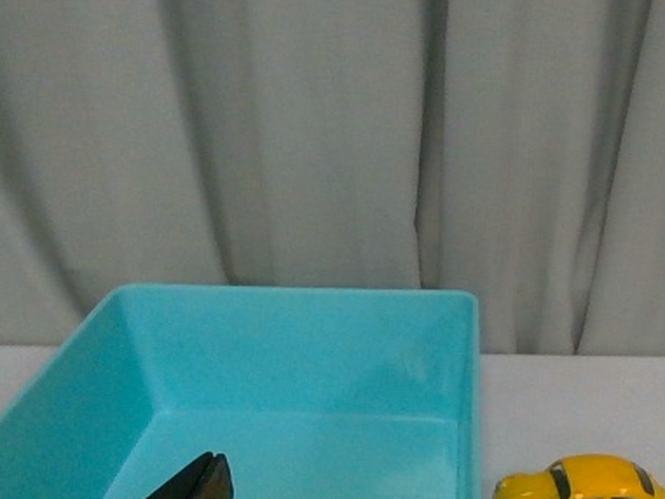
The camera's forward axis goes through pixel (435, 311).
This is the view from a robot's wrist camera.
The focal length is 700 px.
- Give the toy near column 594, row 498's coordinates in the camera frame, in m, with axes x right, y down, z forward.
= (0.088, 0.104, 0.387)
